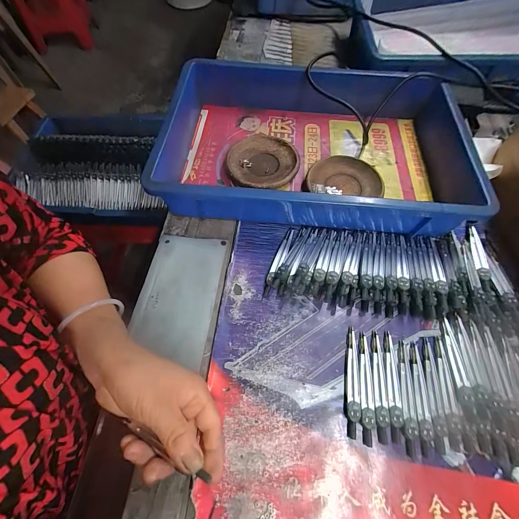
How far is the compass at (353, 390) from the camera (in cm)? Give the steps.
Edge pixels: (350, 327), (353, 439)
Real size ≈ 12.5 cm
Size in the image = √((353 - 350)² + (439 - 327)²) = 112 px
Focal length ≈ 260 px
Distance = focal length · real size / size in the image = 260 · 12.5 / 112 = 29.0 cm
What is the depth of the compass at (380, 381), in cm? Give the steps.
Edge pixels: (374, 331), (385, 444)
Real size ≈ 12.6 cm
Size in the image = √((385 - 374)² + (444 - 331)²) = 114 px
Distance = focal length · real size / size in the image = 260 · 12.6 / 114 = 28.7 cm
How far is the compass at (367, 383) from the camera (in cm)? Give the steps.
Edge pixels: (362, 333), (370, 447)
Real size ≈ 12.6 cm
Size in the image = √((370 - 362)² + (447 - 333)²) = 114 px
Distance = focal length · real size / size in the image = 260 · 12.6 / 114 = 28.7 cm
